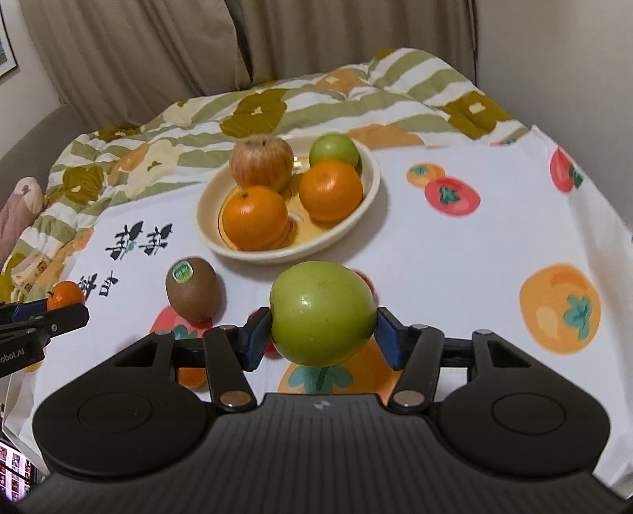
Prompt: In the wrist camera image, does the red apple at [262, 164] need to be moved right or left to be at the bowl at [368, 190]?
Response: right

Prompt: Could you work out how the red apple at [262, 164] must move to reach the small green fruit at [333, 150], in terms of the camera's left/right, up/down and forward/back?
Response: right by 7.2 centimetres, up by 1.6 centimetres and forward by 0.7 centimetres

Prompt: Judging by the image, which way, down or up, should the green apple at [323, 312] go to reach the bowl at [368, 190]?
Response: up

Prompt: Does sliding the green apple at [323, 312] across to the red apple at [262, 164] bring it closer to the camera or take it farther from the camera?
Response: farther

